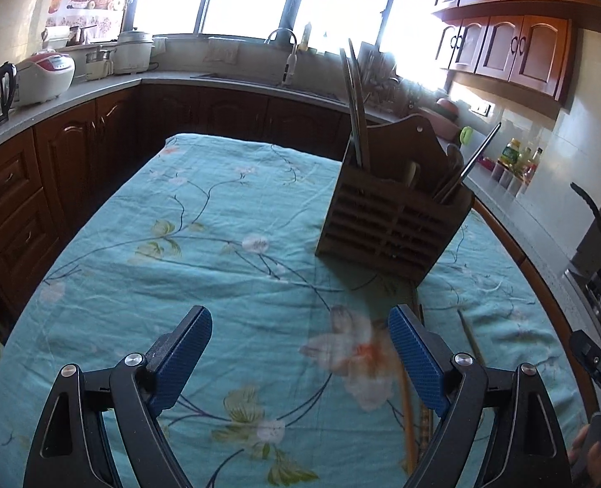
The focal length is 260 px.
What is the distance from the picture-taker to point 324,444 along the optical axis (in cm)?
14.3

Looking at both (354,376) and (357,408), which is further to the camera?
(354,376)

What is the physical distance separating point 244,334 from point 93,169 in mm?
1136

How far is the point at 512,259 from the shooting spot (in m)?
0.446

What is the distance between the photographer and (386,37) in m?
1.344

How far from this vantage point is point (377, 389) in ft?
0.612

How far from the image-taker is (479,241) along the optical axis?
1.503 ft

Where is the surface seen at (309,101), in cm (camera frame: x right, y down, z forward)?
(4.5, -66.0, 106.6)

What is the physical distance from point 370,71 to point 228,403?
1.636 metres

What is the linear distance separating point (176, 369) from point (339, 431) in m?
0.143

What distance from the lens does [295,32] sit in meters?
1.320

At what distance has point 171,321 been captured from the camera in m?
0.189

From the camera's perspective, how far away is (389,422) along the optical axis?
0.535 feet

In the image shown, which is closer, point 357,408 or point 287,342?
point 357,408

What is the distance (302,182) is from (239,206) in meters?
0.142

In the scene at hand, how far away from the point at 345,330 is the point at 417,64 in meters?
2.051

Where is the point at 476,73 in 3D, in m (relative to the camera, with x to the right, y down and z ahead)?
(0.930, -0.885, 0.883)

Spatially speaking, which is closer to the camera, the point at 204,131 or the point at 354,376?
the point at 354,376

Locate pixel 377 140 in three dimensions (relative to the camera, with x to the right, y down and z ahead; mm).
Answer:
(87, -115, 263)

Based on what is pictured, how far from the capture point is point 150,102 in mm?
1017

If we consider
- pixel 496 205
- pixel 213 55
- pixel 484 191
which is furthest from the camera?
pixel 213 55

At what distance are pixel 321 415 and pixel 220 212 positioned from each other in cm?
25.7

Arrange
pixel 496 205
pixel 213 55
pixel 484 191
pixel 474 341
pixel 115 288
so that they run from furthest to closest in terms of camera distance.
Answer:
pixel 213 55 > pixel 484 191 > pixel 496 205 > pixel 474 341 > pixel 115 288
